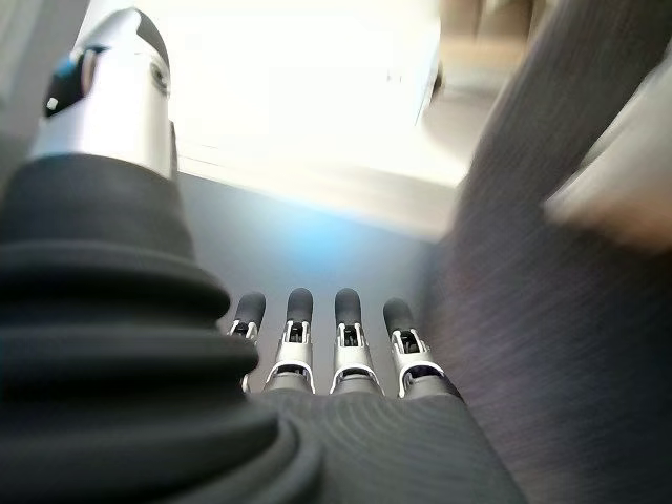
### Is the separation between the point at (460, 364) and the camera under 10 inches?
no

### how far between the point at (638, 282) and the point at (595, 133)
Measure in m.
0.165 metres

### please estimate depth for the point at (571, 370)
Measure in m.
0.325 metres

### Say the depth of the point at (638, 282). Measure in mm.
331 millimetres

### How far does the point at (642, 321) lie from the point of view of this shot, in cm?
31.8 centimetres

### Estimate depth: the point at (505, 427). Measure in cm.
31.3 centimetres

